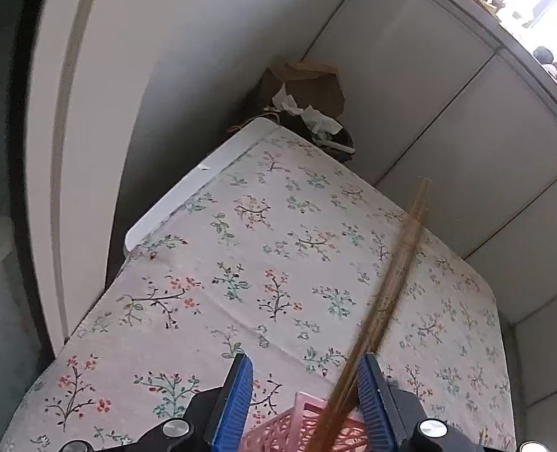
Along the viewing direction, how far away is pixel (39,409)? A rough figure will do. Use a full sentence. Measured from the camera, pixel (39,409) is 17cm away.
Please report the distance between the lens and pixel (152,110). A rough figure will do. Use a full sentence. The range from the camera to pixel (152,110) is 43cm.
Compute the norm of the vector from pixel (39,409) to pixel (188,62). A rough figure will do. Use a full sentence. The vector from pixel (39,409) to pixel (188,62) has a length of 43cm.
Which of pixel (69,160) and pixel (283,186) is at the front, depth-wise? Use a full sentence. Measured from the camera, the closer of pixel (69,160) and pixel (283,186) is pixel (69,160).
Distance of pixel (207,93) from camera < 20cm? no
